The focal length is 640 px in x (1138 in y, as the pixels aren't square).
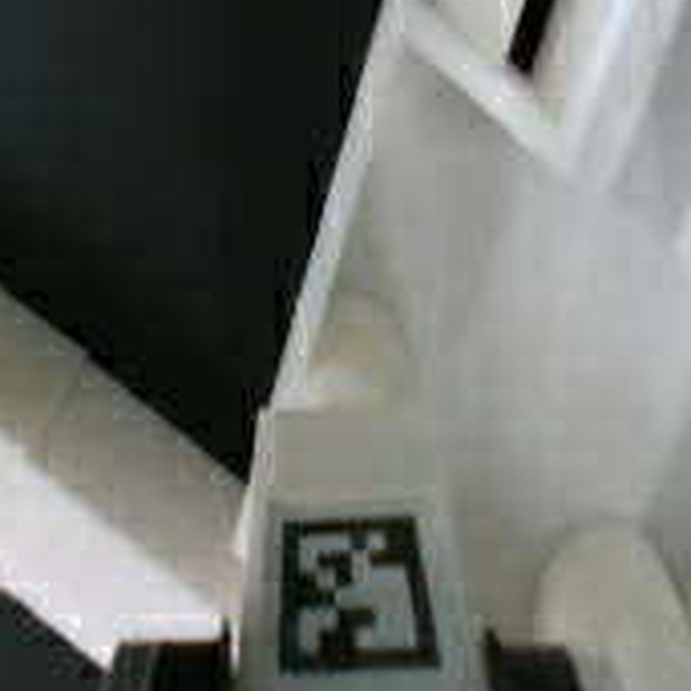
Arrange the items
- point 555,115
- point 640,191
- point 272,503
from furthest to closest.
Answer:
1. point 640,191
2. point 555,115
3. point 272,503

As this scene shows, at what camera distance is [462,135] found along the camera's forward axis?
139mm

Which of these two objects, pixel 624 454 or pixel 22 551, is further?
pixel 624 454

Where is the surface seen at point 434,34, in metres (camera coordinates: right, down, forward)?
(0.015, -0.030, 0.112)

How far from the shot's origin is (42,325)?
6.08 inches

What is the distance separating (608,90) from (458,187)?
0.104ft

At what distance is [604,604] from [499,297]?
0.142ft

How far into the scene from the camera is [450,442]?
15.5 centimetres

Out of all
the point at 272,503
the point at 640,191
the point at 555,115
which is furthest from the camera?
the point at 640,191

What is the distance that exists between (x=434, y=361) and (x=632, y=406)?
4.5cm

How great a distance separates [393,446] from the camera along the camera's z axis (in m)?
0.09

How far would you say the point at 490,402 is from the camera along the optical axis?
0.15 meters

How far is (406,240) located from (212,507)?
0.06m

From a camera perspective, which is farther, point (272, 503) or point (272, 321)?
point (272, 321)

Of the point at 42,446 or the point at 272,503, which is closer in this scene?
the point at 272,503

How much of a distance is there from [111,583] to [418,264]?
0.08 meters

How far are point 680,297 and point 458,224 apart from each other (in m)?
0.05

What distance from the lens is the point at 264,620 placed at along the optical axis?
74mm

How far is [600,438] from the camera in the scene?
0.15 metres

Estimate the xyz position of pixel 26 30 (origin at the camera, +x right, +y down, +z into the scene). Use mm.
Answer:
(-72, -40, 141)

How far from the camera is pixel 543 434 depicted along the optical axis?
153 mm

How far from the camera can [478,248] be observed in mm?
144

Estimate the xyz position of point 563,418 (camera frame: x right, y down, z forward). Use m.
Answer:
(0.051, 0.010, 0.151)
